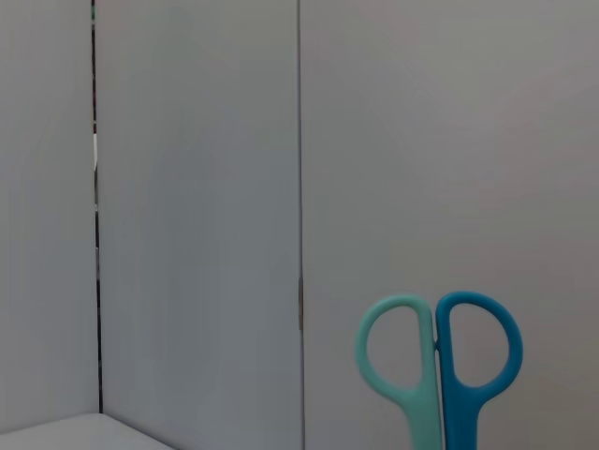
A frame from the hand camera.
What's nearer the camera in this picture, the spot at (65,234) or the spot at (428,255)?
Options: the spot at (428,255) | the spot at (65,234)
the spot at (428,255)
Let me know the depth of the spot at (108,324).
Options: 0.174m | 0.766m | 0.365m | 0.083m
0.766m
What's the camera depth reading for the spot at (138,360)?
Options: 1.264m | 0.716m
0.716m
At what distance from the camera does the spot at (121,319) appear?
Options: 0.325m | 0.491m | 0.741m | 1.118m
0.741m
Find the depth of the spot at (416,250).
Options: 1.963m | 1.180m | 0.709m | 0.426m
0.426m
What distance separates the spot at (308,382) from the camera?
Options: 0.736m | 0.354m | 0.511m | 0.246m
0.511m
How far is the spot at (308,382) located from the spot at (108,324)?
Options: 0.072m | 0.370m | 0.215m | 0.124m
0.370m
